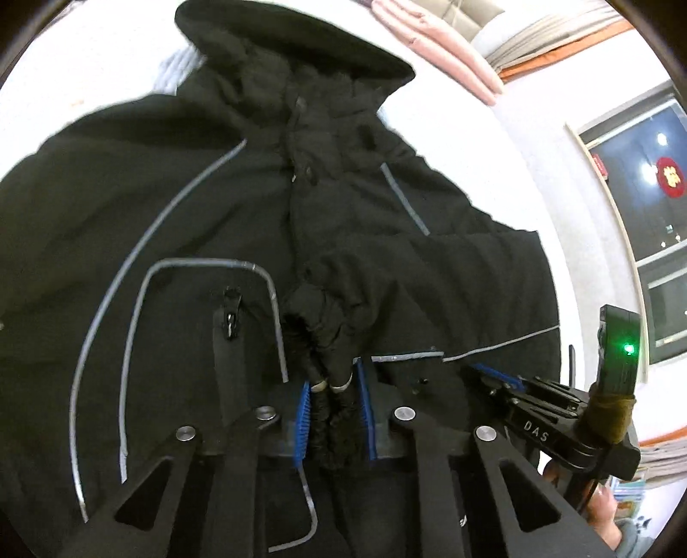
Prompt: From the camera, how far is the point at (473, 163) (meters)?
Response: ~0.410 meters

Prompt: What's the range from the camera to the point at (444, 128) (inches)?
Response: ~15.6 inches

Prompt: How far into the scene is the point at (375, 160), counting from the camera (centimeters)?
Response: ~20.8 centimeters

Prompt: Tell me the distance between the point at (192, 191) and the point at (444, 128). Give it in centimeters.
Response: ~46.4 centimeters

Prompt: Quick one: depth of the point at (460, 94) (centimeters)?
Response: ~63.6 centimeters

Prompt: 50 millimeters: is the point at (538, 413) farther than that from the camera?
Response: yes

